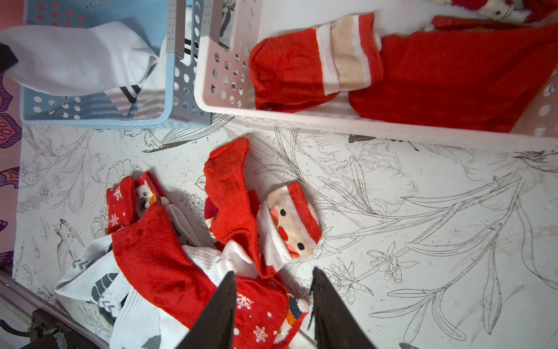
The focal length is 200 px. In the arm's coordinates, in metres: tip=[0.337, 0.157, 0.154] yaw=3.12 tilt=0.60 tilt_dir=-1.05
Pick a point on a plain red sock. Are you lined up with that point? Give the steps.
Plain red sock: pixel (453, 75)
Going straight down, the gripper lands at: (314, 225)
Gap right in the picture ≈ 0.120 m
Gap up in the picture ≈ 0.131 m
Picture right, in the arm's axes = (cos(yaw), sin(yaw)) = (cos(3.12), sin(3.12)) = (-1.000, 0.022)
Picture up, in the arm's axes = (-sin(yaw), cos(yaw)) = (-0.022, -1.000)
Move = gap right × picture right + gap up × picture up = 0.120 × (-1.000, 0.022) + 0.131 × (-0.022, -1.000) = (-0.123, -0.128) m
Target = tip + move = (0.337, 0.157) + (-0.123, -0.128) = (0.214, 0.029) m
Length of the move = √((-0.123)² + (-0.128)²) = 0.178 m
Lined up (within 0.02 m)? 0.178 ≥ 0.02, so no
